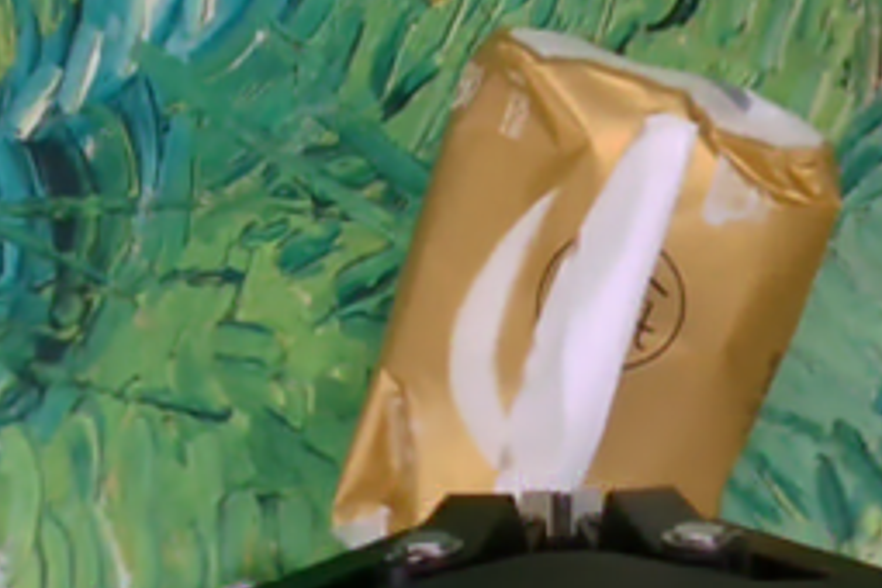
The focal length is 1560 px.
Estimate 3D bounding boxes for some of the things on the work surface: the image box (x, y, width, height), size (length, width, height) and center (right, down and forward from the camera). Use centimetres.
gold soap package: [332, 31, 508, 512]; [13.1, 9.6, 9.7]; [3.6, 0.8, 38.0] cm

